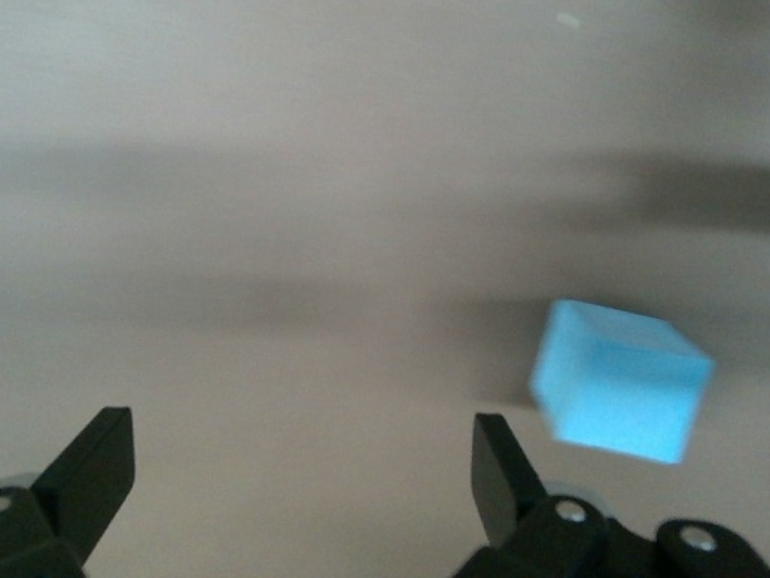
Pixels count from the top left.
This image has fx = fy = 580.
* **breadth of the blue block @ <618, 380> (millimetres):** 85
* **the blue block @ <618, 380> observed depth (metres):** 0.28
